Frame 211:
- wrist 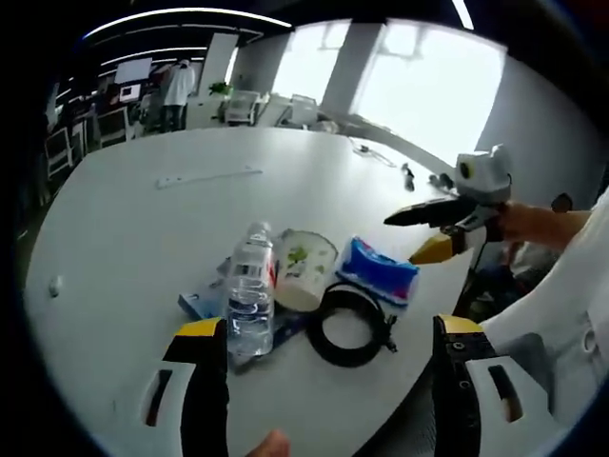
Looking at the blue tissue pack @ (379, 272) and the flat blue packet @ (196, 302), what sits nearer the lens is the flat blue packet.
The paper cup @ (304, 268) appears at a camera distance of 21.6 centimetres.
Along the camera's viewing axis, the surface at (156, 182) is 35.5 centimetres out.
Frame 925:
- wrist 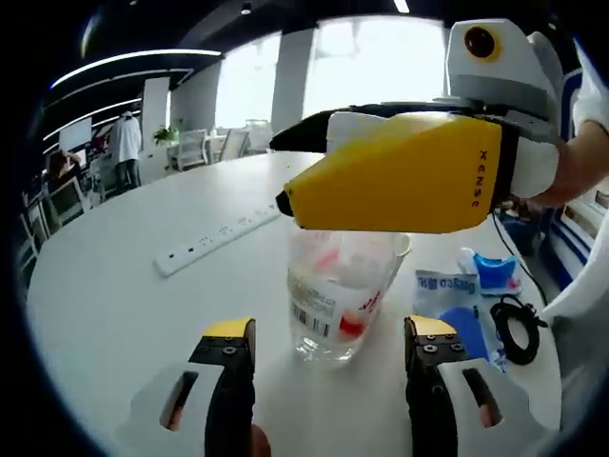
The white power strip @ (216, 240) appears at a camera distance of 28.5 centimetres.
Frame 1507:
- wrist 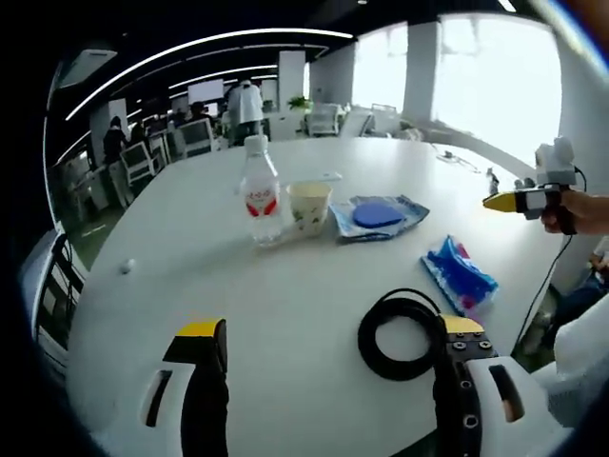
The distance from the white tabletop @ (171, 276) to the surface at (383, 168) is 67.6 centimetres.
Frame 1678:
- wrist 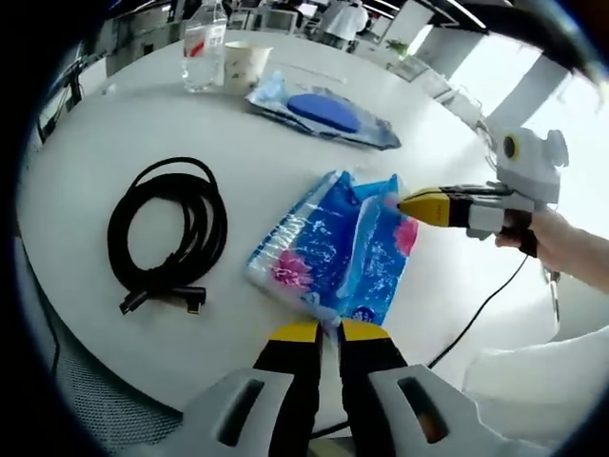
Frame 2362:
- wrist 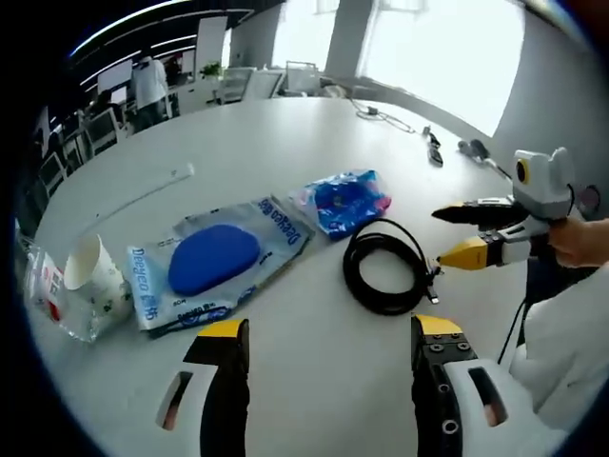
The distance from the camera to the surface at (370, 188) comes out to 30.6 centimetres.
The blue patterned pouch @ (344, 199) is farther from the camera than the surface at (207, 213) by 5.7 centimetres.
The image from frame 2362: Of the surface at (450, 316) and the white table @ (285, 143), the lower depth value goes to the surface at (450, 316).
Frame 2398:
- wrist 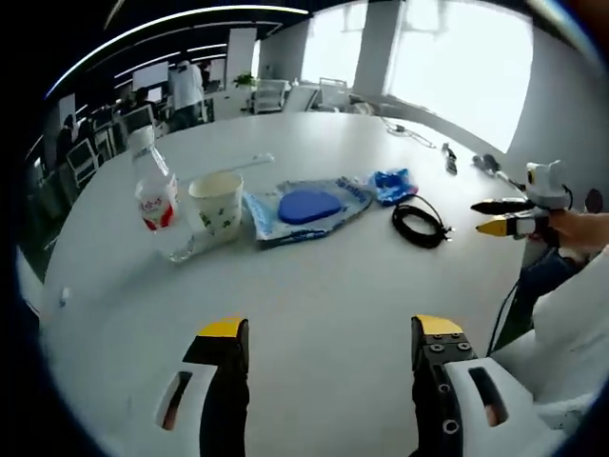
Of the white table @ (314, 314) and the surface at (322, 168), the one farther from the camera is the surface at (322, 168).
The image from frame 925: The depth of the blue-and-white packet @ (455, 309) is 19.4 centimetres.
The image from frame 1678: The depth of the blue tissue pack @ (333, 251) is 14.9 centimetres.
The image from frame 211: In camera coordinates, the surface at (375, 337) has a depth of 23.1 centimetres.
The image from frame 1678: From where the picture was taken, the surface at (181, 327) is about 9.8 centimetres away.
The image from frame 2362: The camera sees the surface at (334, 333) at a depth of 17.2 centimetres.
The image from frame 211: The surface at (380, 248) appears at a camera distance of 40.8 centimetres.
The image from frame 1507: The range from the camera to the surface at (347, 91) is 379.1 centimetres.
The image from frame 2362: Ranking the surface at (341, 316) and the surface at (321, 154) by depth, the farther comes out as the surface at (321, 154).
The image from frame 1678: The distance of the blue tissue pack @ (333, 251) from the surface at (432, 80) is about 162.1 centimetres.
